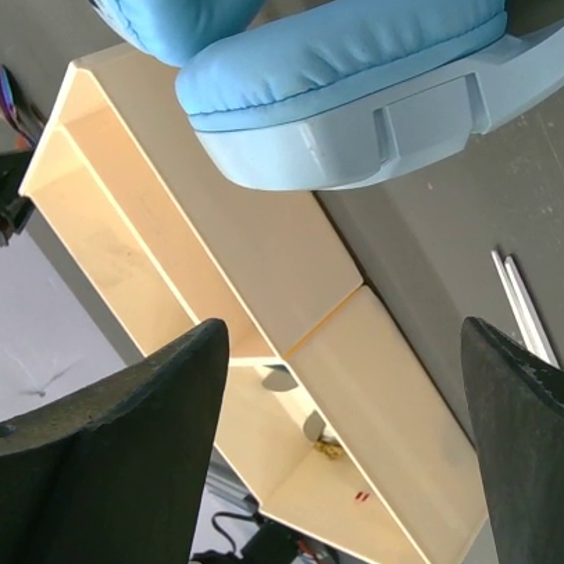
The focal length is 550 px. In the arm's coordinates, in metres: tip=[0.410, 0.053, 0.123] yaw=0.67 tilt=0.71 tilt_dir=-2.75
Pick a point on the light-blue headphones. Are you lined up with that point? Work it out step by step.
Light-blue headphones: at (343, 68)
Spot straight below the gripper: (521, 172)
Gap right in the image ~ -0.017 m
Gap up in the image ~ 0.062 m
Image right, in the arm's axes = (cos(yaw), sin(yaw)) = (cos(0.67), sin(0.67)) = (0.784, 0.621)
Image up, in the arm's axes = (-sin(yaw), cos(yaw)) = (-0.621, 0.784)
Move = gap right * image right + gap up * image up = -0.017 * (0.784, 0.621) + 0.062 * (-0.621, 0.784) = (-0.052, 0.038) m
New position = tip + move = (0.410, 0.053) + (-0.052, 0.038) = (0.358, 0.091) m
Length of the move = sqrt((-0.052)**2 + 0.038**2) = 0.064 m
Lined up (within 0.02 m)? 0.064 >= 0.02, so no
